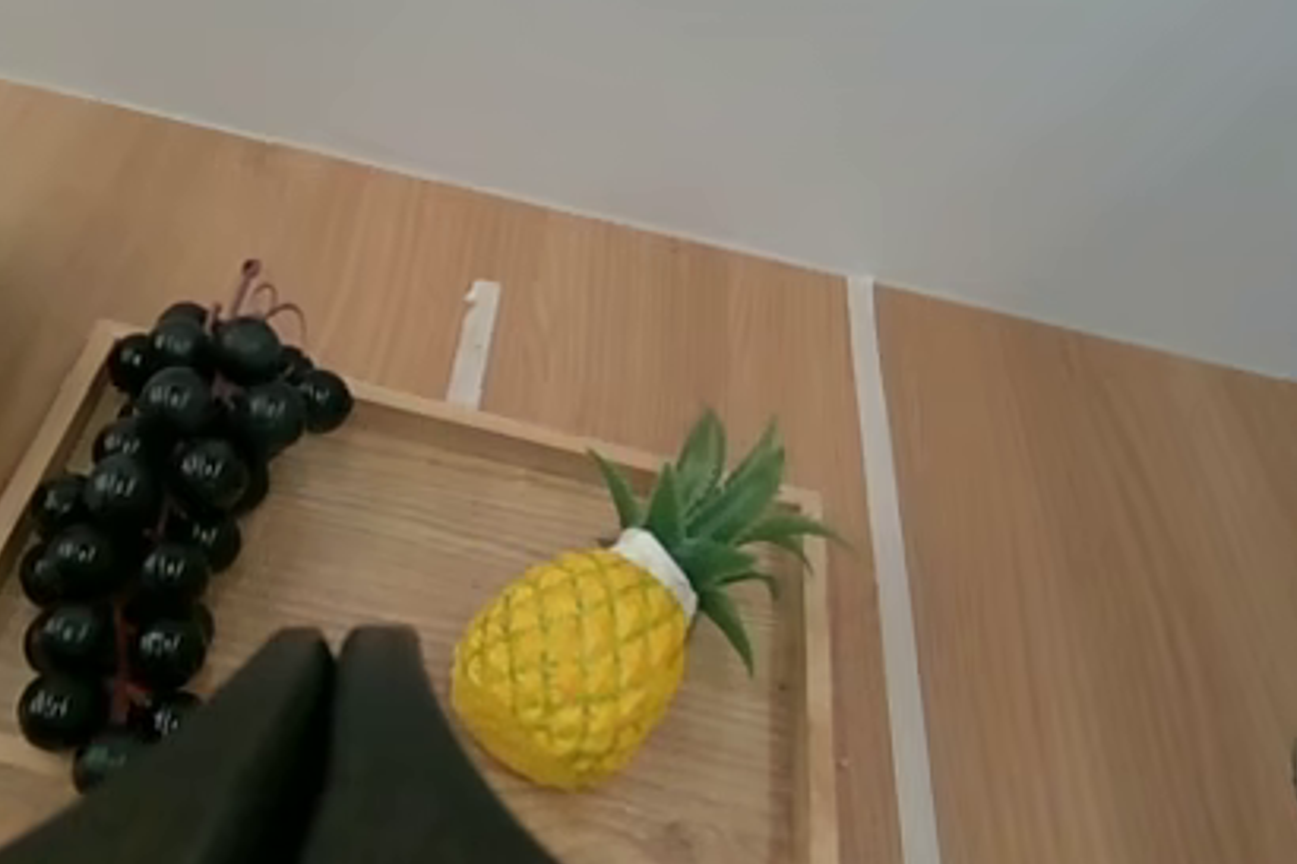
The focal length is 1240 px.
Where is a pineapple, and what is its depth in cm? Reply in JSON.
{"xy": [570, 669], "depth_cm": 32.3}
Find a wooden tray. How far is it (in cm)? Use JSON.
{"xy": [400, 514], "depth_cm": 41.7}
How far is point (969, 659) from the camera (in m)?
0.426
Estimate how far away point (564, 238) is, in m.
0.543
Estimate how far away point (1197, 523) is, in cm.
49.1
